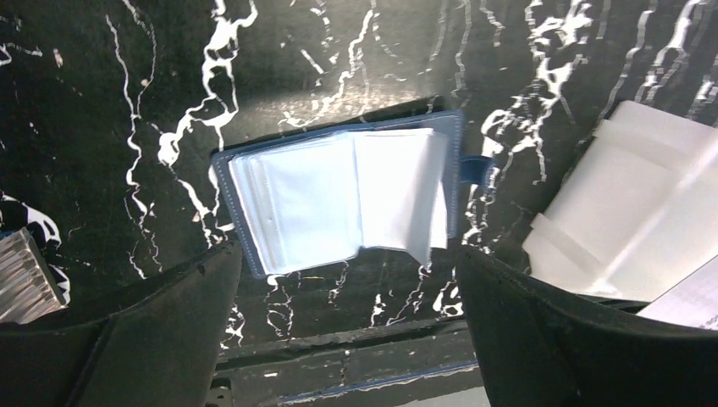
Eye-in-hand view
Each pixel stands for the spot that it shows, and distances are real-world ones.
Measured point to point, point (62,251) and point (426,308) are 30 cm apart.
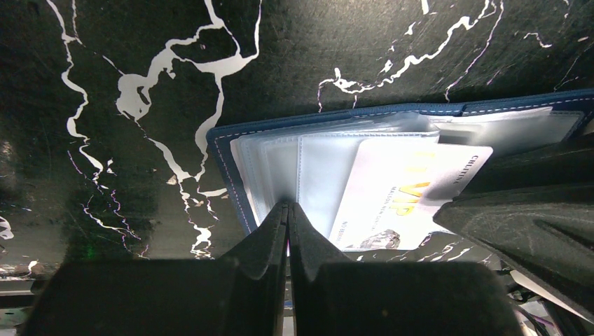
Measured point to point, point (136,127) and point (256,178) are 5 cm apart.
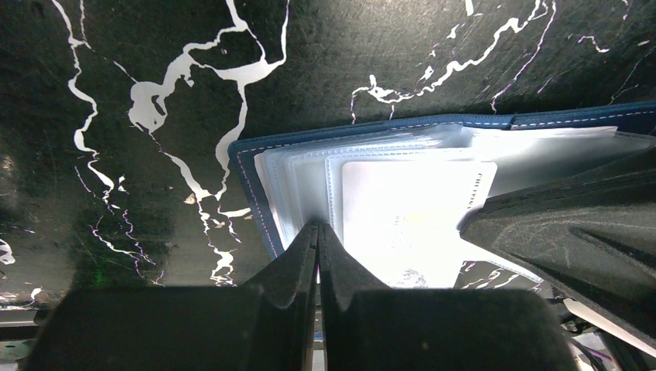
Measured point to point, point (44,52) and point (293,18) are 7 cm apart.
